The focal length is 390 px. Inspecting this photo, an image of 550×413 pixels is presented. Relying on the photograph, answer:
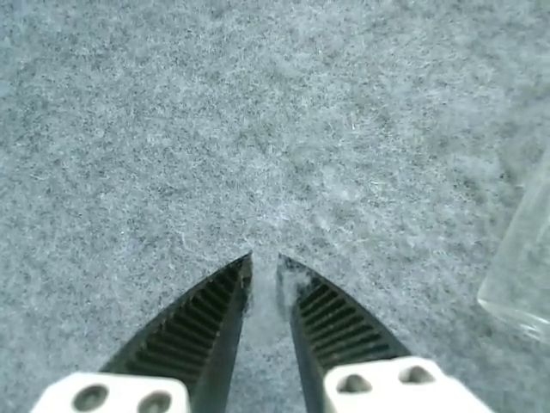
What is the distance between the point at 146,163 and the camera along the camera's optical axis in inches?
7.08

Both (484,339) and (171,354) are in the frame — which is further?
(484,339)

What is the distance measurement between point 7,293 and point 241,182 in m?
0.118

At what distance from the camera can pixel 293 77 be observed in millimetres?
177

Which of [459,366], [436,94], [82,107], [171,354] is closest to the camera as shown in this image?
[171,354]

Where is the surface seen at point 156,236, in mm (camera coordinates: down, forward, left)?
(13, 173, 53)

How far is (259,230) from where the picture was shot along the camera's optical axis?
0.544ft

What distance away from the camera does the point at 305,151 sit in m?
0.169

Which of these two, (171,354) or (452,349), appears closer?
(171,354)

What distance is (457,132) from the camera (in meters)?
0.162

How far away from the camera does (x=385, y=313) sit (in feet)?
0.499

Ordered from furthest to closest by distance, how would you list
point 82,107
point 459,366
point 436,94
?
1. point 82,107
2. point 436,94
3. point 459,366

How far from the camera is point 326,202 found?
0.536 feet

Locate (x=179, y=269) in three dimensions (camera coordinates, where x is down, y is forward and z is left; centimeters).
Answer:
(2.7, 16.8, 4.2)

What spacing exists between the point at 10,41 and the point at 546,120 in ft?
0.850

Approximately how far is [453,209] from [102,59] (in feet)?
0.584

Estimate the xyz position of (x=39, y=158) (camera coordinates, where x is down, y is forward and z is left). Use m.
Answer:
(-0.023, 0.188, 0.114)

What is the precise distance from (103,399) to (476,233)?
0.139m

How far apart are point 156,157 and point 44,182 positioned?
5.7 cm

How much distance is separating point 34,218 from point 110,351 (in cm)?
7.2

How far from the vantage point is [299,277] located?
0.402 feet

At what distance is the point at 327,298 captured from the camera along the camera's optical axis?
4.47 inches

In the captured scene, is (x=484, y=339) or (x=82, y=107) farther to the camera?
(x=82, y=107)
